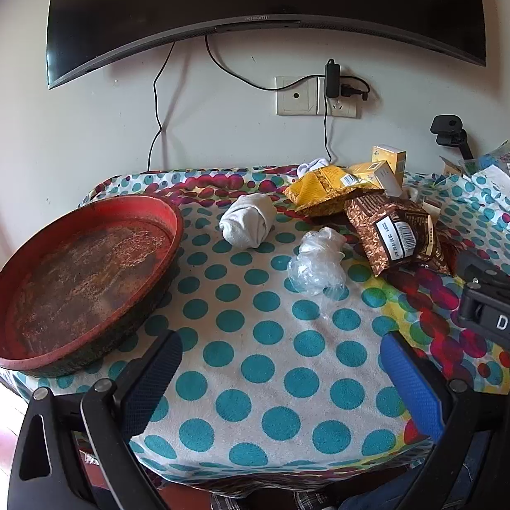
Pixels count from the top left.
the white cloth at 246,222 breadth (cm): 5.3
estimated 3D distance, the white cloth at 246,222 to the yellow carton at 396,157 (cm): 26.1
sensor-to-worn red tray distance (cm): 23.8
